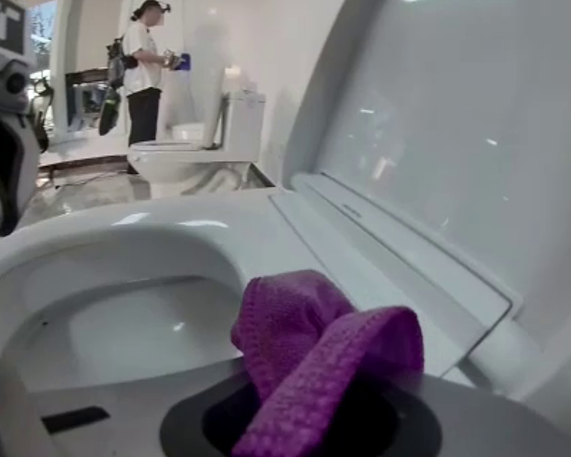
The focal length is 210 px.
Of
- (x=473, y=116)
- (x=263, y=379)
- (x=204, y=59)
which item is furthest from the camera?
(x=204, y=59)

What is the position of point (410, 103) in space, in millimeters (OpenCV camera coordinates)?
(142, -149, 211)

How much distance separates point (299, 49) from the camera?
1.160m

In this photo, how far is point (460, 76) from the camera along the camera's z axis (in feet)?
0.508

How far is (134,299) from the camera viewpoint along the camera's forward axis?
0.318 meters

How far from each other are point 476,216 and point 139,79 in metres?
3.150

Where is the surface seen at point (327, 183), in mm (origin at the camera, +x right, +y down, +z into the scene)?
(63, -69, 321)

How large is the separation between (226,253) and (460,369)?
24.4cm

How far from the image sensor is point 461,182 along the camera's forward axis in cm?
16.3

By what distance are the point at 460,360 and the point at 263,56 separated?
2.465m

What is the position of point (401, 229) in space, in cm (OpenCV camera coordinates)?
(12.2, 0.0, 20.9)

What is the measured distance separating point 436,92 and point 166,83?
2.972 meters

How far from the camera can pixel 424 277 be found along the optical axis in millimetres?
155

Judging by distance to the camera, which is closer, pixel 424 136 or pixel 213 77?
pixel 424 136

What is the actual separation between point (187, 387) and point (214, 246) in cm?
20.5

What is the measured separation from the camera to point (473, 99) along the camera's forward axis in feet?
0.481

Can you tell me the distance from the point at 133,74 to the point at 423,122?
3.082 m

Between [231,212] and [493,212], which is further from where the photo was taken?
[231,212]

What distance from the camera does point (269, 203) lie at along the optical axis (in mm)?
327

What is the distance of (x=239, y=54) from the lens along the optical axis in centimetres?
227.3

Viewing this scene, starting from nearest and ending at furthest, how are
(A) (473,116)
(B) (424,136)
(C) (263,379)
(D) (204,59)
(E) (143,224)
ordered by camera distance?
1. (C) (263,379)
2. (A) (473,116)
3. (B) (424,136)
4. (E) (143,224)
5. (D) (204,59)

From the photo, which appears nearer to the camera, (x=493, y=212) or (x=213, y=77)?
(x=493, y=212)

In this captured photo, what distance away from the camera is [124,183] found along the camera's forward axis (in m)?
1.700
